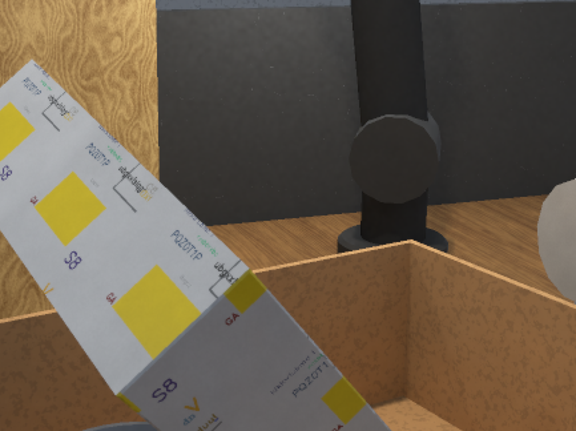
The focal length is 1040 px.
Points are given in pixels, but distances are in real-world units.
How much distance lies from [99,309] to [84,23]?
1.549 feet

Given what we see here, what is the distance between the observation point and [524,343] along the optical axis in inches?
25.64

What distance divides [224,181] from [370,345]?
0.488 meters

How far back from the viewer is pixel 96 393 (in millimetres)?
620

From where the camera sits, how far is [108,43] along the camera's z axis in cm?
81.6

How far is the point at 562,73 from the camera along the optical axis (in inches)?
51.68

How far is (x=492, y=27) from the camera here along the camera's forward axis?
1.259 meters

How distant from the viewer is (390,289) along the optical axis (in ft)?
2.400

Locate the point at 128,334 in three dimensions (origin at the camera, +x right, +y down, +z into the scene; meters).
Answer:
(-0.052, 0.039, 0.336)

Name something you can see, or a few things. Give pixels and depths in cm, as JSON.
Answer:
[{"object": "box", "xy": [178, 318], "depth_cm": 33.0}]

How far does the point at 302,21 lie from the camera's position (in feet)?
3.836

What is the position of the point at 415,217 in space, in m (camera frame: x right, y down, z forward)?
(0.122, 0.002, 1.003)

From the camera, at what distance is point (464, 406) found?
707mm
